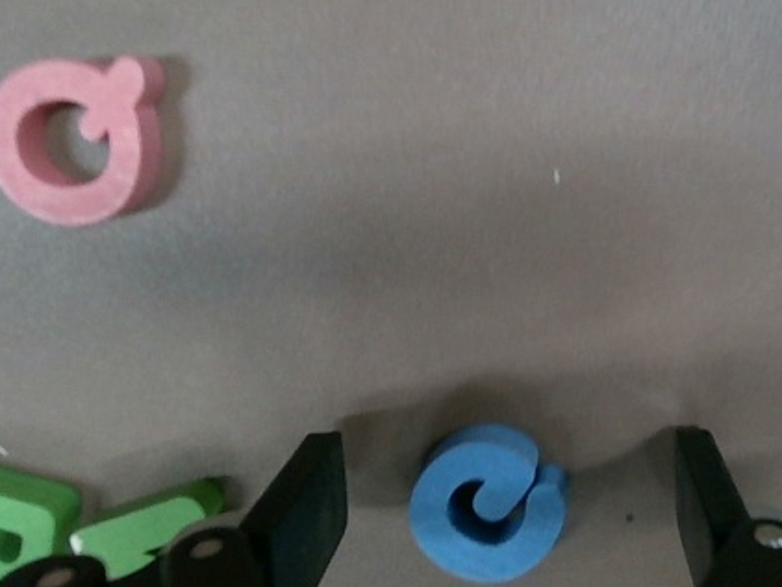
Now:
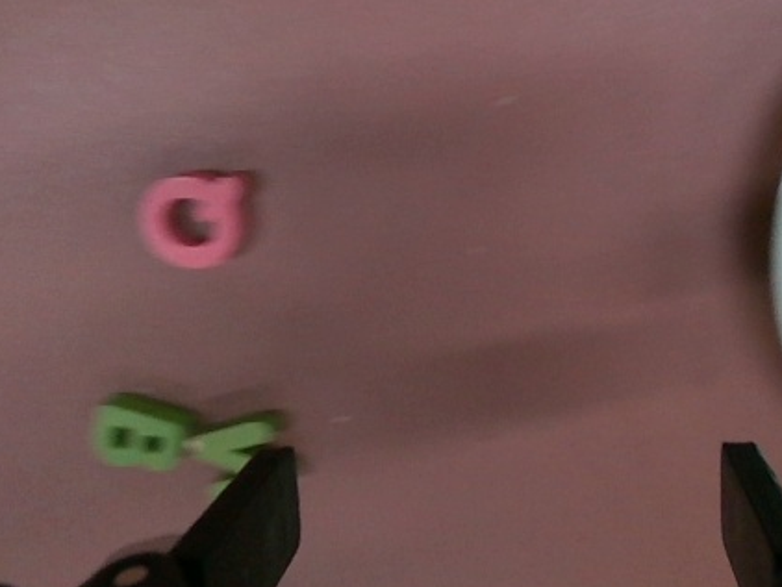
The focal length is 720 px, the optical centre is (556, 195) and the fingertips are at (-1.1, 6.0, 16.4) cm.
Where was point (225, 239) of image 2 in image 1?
[126, 176]
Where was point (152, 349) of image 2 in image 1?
[11, 376]
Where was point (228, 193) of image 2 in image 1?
[132, 91]
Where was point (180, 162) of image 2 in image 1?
[56, 44]
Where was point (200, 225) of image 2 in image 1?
[86, 149]
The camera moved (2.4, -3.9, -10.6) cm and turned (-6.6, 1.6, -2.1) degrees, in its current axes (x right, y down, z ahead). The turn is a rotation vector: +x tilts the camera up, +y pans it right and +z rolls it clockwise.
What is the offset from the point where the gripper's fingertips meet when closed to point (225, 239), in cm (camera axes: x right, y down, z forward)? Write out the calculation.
Same point in image 1: (126, 176)
Lens distortion: small
Corrected for the turn = (126, 176) rotated by (6.6, -1.6, 2.1) degrees = (96, 75)
Shift in y = 75 - 239 = -164 px
Pixels from centre = 75 - 195 = -120 px
Depth = (focal length * move down - pixels from centre * move ahead) / shift = (720 * (-3.9) - (-120) * (-10.6)) / (-164) = (-2808 - 1272) / (-164) = -4080 / (-164) = 24.9 cm
Right of the camera = (x - centre x) * depth / focal length = (225 - 556) * 24.9 / 720 = -11.4 cm
Down from the camera = (y - centre y) * depth / focal length = (239 - 195) * 24.9 / 720 = 1.5 cm
From the fingertips = (right, down, depth) - fingertips = (-11.4, 1.5, 24.9) - (-1.1, 6.0, 16.4) = (-10.3, -4.5, 8.5) cm
Would closing now pinch that exact spot? no
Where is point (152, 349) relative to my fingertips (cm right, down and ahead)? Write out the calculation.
Same point in image 1: (11, 376)
Lens distortion: small
Corrected for the turn = (11, 376) rotated by (6.6, -1.6, 2.1) degrees = (-14, 273)
Shift in x = -14 - 152 = -166 px
Pixels from centre = -14 - 556 = -570 px
Depth = (focal length * move right - pixels from centre * move ahead) / shift = (720 * 2.4 - (-570) * (-10.6)) / (-166) = (1728 - 6042) / (-166) = -4314 / (-166) = 26.0 cm
Right of the camera = (x - centre x) * depth / focal length = (152 - 556) * 26.0 / 720 = -14.6 cm
Down from the camera = (y - centre y) * depth / focal length = (349 - 195) * 26.0 / 720 = 5.6 cm
From the fingertips = (right, down, depth) - fingertips = (-14.6, 5.6, 26.0) - (-1.1, 6.0, 16.4) = (-13.5, -0.4, 9.6) cm
Would closing now pinch that exact spot? no
